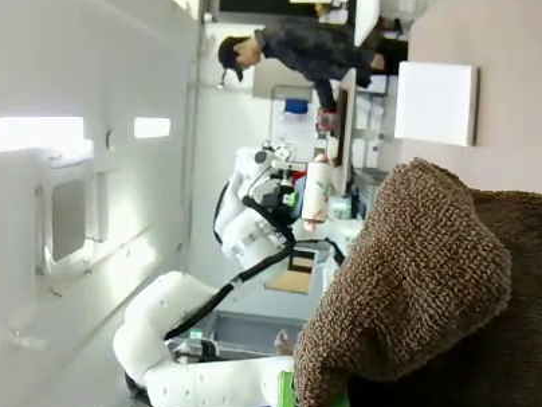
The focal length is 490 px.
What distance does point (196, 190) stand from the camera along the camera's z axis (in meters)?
6.167

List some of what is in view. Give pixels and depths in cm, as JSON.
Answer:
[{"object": "cloth", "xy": [464, 310], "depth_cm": 10.5}]

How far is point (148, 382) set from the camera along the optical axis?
3.143 ft

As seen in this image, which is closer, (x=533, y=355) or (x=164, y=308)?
(x=533, y=355)

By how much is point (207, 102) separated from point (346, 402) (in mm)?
6345

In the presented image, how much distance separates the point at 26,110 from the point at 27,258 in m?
0.859

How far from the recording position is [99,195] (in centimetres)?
359.2

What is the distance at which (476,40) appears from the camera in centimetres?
59.5

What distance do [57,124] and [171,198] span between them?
8.941 ft

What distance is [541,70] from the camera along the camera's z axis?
0.411m

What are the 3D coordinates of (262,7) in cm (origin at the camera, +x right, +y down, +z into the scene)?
(-6.6, -263.3, 624.2)

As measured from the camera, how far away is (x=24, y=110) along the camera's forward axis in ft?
8.095

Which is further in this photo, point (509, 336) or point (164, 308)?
point (164, 308)

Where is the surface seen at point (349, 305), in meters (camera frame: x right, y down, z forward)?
(0.019, 0.023, 0.111)

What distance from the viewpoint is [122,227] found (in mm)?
4123

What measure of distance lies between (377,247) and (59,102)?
3.149 meters

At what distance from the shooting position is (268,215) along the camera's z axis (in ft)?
3.484

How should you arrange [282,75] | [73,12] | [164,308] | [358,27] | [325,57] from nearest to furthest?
[164,308], [358,27], [325,57], [73,12], [282,75]
